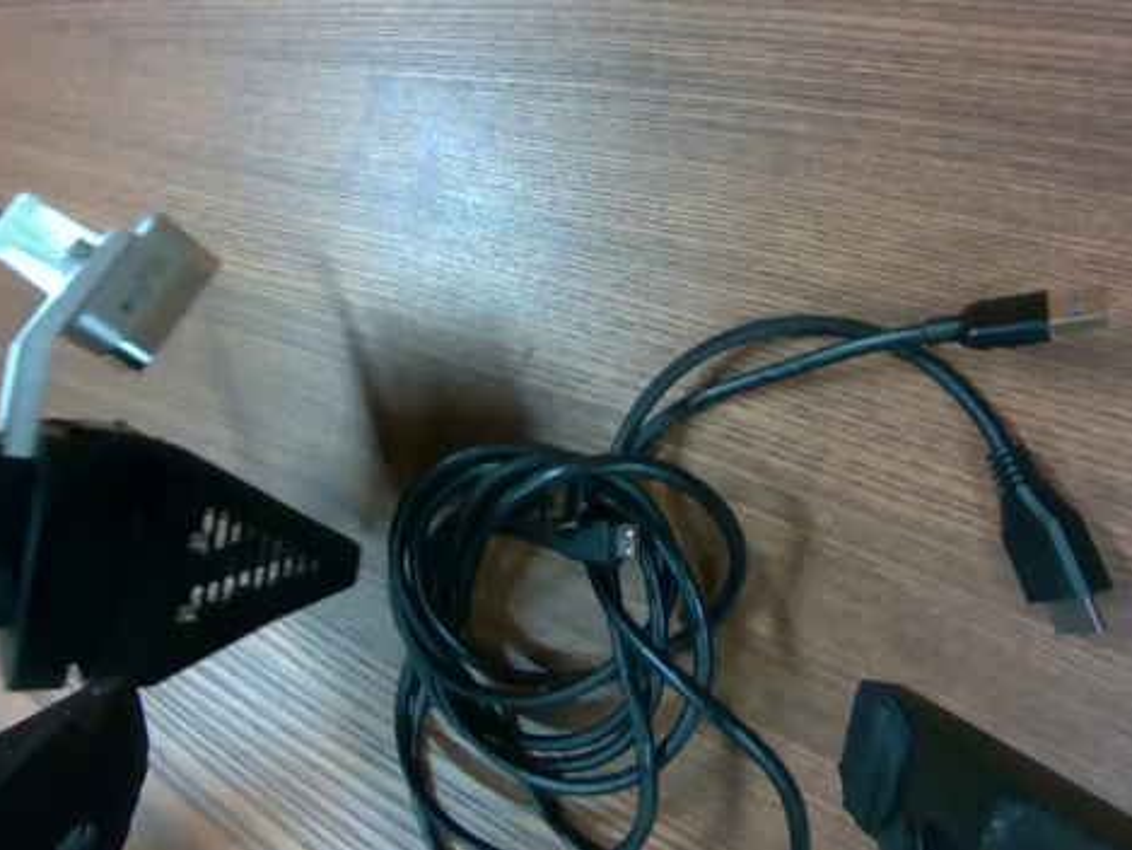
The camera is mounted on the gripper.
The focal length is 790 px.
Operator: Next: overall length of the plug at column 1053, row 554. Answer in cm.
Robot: A ruler laid along the plug at column 1053, row 554 would read about 5.2 cm.
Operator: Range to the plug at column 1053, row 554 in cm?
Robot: The z-distance from the camera to the plug at column 1053, row 554 is 20.6 cm.
